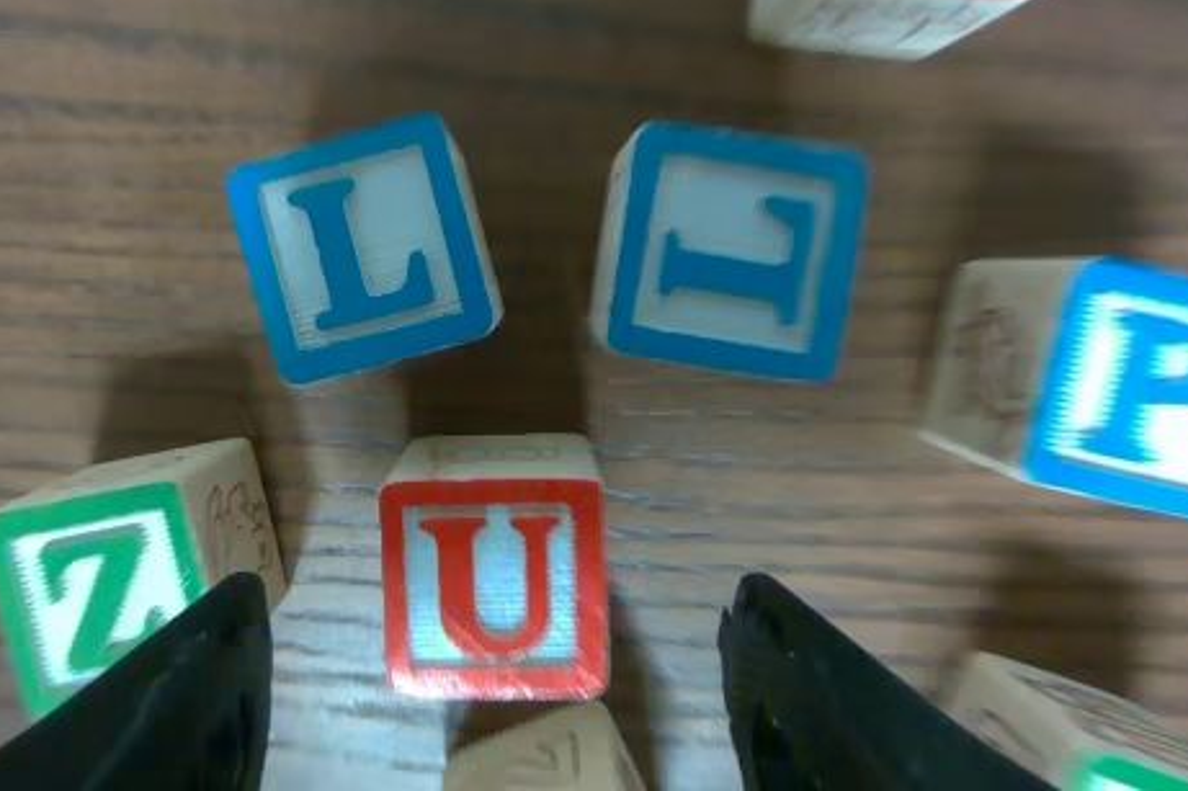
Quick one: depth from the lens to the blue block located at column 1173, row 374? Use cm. The blue block located at column 1173, row 374 sits about 10.6 centimetres away.
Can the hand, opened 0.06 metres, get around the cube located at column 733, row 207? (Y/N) Y
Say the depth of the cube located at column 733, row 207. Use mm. Estimated at 107 millimetres.
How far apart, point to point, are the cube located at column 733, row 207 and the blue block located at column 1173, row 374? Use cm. About 6.0 centimetres apart.
